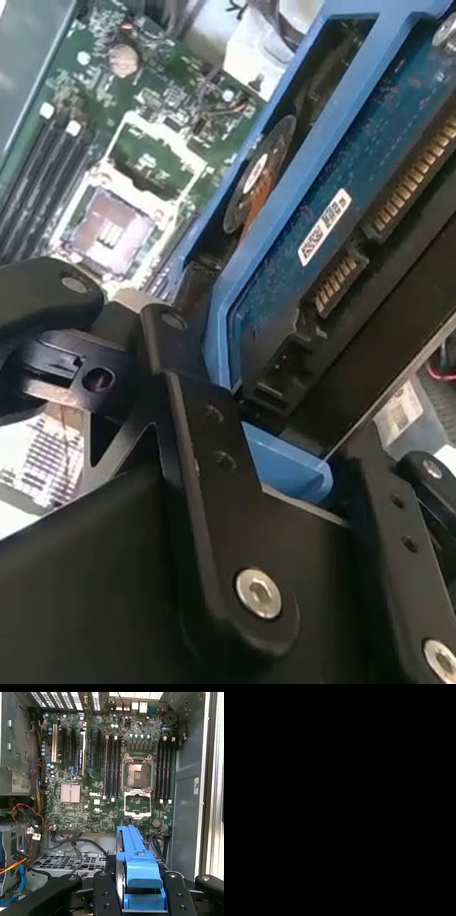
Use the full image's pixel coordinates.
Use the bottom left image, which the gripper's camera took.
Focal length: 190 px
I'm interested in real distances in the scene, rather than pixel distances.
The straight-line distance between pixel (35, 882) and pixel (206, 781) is 14.9 in.
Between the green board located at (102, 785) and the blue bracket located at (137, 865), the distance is 14.0 in.
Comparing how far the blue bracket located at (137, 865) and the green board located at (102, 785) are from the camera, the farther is the green board.
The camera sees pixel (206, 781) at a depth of 12.1 in.
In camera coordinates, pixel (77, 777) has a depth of 17.6 in.
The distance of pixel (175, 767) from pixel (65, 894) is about 16.6 in.
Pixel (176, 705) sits 15.0 in from the camera.
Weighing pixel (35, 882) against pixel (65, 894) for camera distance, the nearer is pixel (65, 894).
